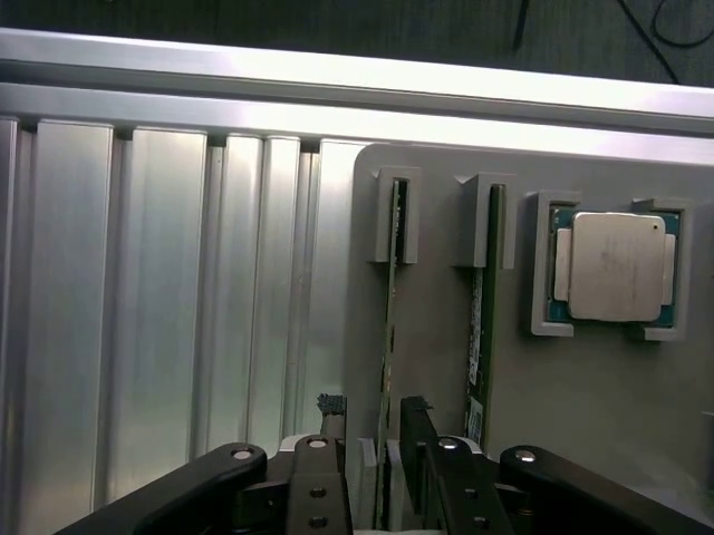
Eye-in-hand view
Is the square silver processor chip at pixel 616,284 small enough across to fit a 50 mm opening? yes
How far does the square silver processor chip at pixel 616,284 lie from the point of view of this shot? Estimated at 17.3 cm.
